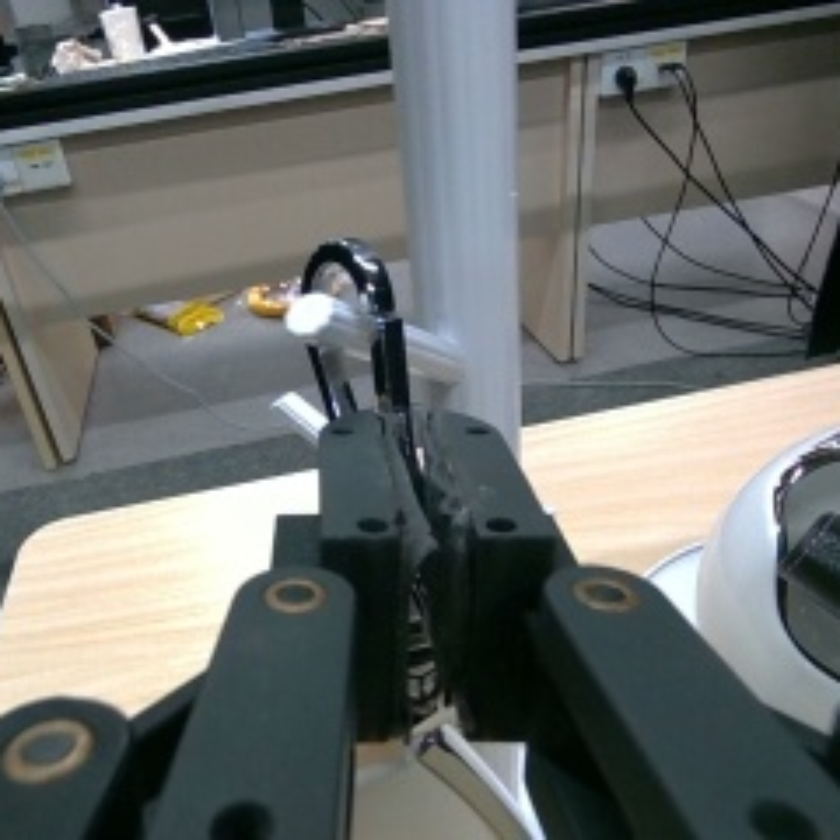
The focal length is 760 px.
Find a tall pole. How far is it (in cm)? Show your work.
Pixel: (460, 173)
Edges: (406, 231), (514, 230)
Size in the image = sqrt((514 - 406)**2 + (231 - 230)**2) = 108 px
Real size ~ 1.9 cm
Distance = focal length * real size / size in the image = 760 * 1.9 / 108 = 13.4 cm
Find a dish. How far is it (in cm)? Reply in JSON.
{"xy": [775, 526], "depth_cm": 21.8}
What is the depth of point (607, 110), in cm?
154.4
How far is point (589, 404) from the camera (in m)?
1.64
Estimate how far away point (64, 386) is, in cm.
175.7
